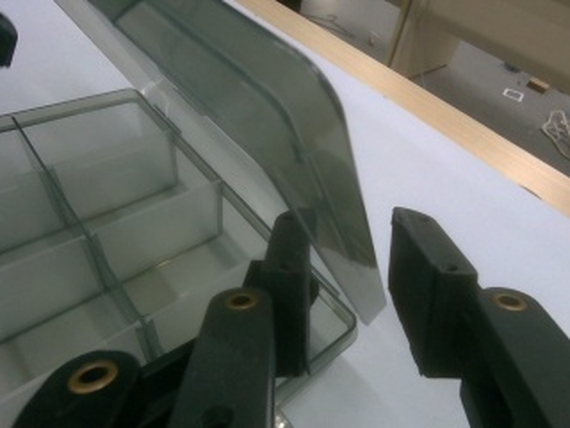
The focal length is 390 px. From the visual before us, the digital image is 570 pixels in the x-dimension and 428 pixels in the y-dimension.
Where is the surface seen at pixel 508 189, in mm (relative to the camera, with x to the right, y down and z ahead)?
(174, -19, 287)

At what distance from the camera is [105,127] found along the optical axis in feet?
0.79

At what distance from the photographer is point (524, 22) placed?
3.908 ft

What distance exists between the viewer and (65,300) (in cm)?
17.7

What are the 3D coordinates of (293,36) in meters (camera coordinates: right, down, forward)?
(0.010, -0.216, 0.470)

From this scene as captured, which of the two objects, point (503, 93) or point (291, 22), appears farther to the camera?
point (503, 93)

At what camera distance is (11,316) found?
164 mm

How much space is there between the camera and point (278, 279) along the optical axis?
0.248 ft

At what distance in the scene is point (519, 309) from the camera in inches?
2.53

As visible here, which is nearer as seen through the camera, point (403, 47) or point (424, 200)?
point (424, 200)

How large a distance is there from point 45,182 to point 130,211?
0.155 feet

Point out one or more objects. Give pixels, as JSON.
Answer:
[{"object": "lid", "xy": [276, 116]}]

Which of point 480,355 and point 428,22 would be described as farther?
point 428,22

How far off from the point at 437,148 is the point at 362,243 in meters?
0.25

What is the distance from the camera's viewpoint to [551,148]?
149.7cm

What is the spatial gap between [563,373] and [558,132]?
76.00 inches

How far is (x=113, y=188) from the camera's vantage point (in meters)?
0.22

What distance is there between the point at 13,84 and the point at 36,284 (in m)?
0.21
